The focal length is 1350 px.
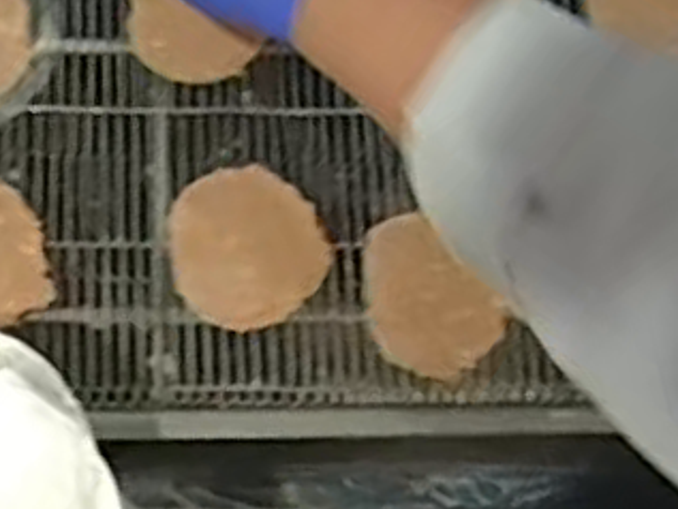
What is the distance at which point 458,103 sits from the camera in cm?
45.3

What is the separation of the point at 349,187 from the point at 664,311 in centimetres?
22.3

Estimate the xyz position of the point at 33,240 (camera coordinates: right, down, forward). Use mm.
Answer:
(-135, -6, 591)

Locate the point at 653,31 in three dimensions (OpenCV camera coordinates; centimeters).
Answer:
(14.6, -10.5, 65.5)

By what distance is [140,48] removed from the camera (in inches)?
24.56

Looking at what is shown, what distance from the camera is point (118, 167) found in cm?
61.4

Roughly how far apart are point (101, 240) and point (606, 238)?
25.3 centimetres

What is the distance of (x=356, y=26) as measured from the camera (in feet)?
1.578

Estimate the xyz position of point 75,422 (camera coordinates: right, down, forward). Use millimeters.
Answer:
(-96, 61, 489)

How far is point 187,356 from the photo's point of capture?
59.9 cm

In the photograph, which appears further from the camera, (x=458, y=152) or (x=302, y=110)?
(x=302, y=110)

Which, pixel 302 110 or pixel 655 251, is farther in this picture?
pixel 302 110

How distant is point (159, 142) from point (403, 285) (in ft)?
0.425

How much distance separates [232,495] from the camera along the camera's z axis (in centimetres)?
73.8

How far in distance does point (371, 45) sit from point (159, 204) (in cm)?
17.3

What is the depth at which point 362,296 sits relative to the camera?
24.08 inches

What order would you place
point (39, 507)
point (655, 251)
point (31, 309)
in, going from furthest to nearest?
point (31, 309) > point (39, 507) > point (655, 251)

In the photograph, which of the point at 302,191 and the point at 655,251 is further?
the point at 302,191

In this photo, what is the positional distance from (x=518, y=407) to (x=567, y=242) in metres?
0.178

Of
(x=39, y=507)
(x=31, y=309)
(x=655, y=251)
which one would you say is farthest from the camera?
(x=31, y=309)

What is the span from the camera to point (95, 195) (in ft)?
1.987

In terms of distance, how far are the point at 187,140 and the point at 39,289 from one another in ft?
0.326

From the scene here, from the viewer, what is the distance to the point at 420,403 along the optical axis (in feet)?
1.981
